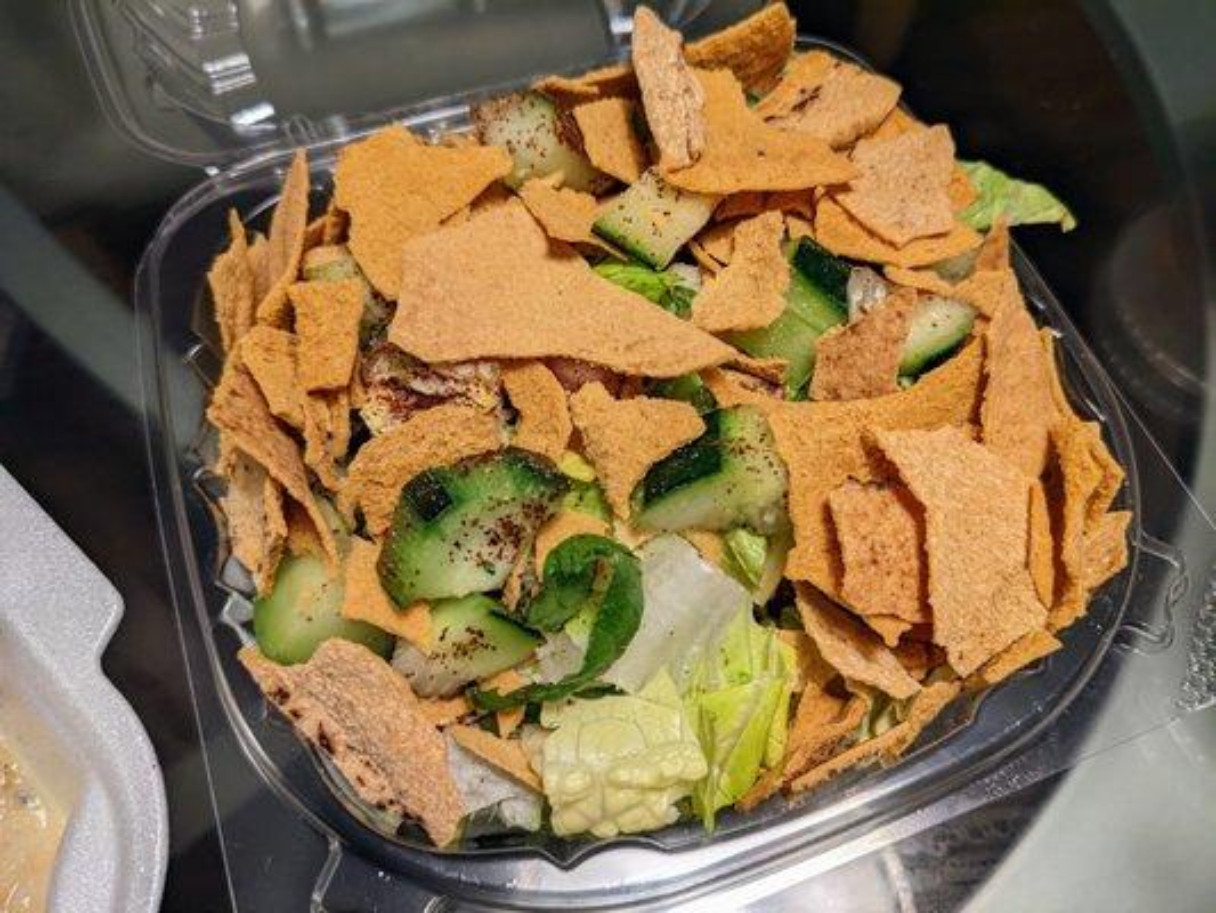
Q1. Measure the width of the sliced cucumber with peel located at (466,526) from the image.
A. 8.9 inches
B. 4.3 inches
C. 1.0 inches
D. 2.1 inches
A1. C.

Q2. So which is larger, the sliced cucumber with peel located at (466,526) or else the toasted pita chip located at (534,304)?
A. the sliced cucumber with peel
B. the toasted pita chip
A2. B.

Q3. Any idea how far the toasted pita chip located at (534,304) is from the sliced cucumber with peel located at (466,526)?
A. 1.0 inches
B. 0.5 inches
C. 2.1 inches
D. 4.2 inches
A3. C.

